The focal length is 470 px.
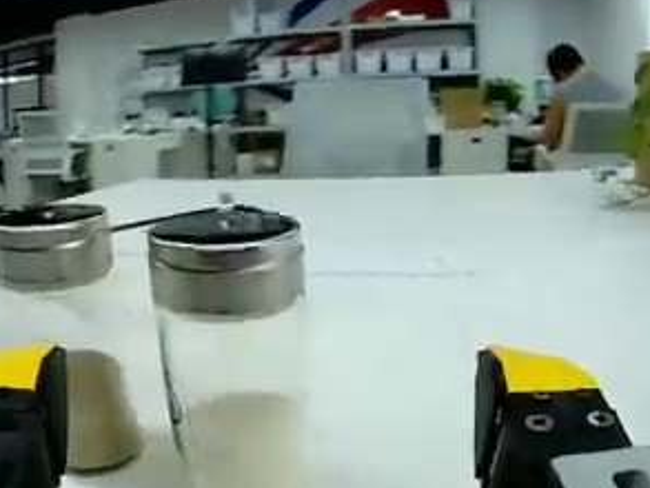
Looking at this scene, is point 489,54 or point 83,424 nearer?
point 83,424

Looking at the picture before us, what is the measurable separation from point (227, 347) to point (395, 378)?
0.163m

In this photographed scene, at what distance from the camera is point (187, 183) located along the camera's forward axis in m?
1.084

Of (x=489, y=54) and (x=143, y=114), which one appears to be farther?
(x=143, y=114)

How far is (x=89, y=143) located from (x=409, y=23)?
3.500m

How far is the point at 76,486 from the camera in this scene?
6.94 inches

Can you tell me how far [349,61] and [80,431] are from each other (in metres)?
5.179

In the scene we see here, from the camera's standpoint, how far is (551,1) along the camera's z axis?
14.124ft

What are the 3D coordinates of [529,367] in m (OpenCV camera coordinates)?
(0.049, 0.032, 0.103)

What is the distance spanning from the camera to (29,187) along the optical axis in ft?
11.067

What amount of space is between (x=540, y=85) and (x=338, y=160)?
2.291 m

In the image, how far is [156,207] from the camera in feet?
2.650

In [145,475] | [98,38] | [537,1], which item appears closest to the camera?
[145,475]

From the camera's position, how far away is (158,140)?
3.541 meters

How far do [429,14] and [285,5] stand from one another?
1723 millimetres

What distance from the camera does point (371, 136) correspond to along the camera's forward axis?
4.633ft

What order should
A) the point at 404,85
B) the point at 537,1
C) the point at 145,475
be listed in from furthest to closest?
the point at 537,1
the point at 404,85
the point at 145,475

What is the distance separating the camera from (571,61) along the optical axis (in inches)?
85.38

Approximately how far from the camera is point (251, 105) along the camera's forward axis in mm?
5416

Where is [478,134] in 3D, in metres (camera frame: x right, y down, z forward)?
(0.944, -0.633, 2.692)

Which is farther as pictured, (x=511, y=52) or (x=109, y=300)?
(x=511, y=52)

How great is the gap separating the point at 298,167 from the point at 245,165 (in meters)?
4.009

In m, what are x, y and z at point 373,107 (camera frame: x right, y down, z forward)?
(0.157, -0.422, 1.414)
